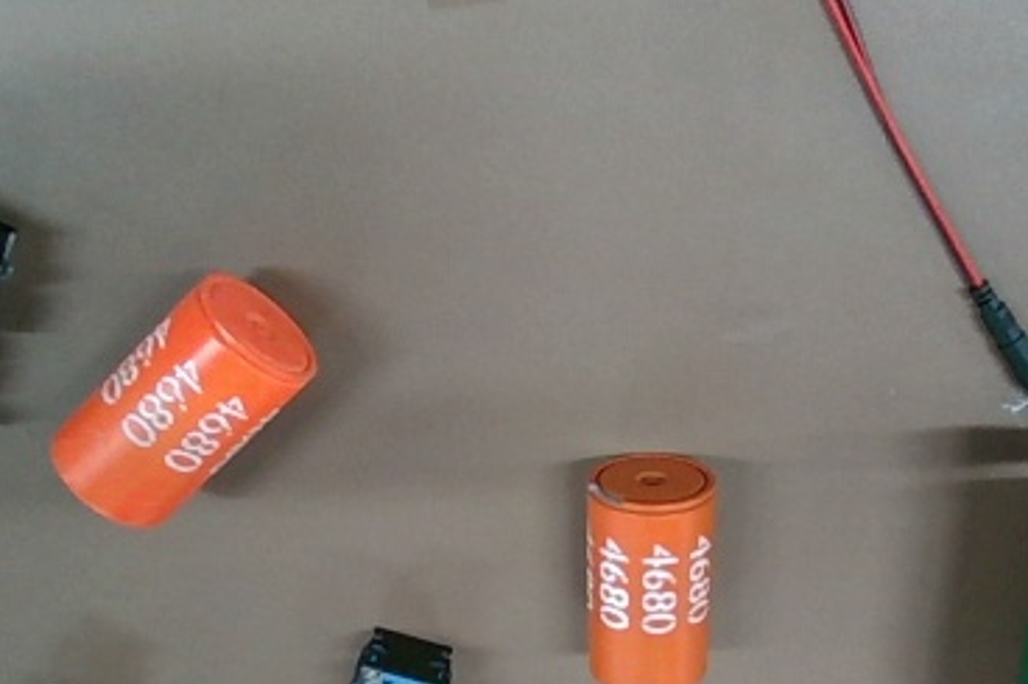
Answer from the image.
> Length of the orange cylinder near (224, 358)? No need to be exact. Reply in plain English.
About 9cm, I think.
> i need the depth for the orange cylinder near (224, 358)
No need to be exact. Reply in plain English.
The depth is 34cm.
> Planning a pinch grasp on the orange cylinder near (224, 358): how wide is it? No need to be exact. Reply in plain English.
I'd estimate 4cm.
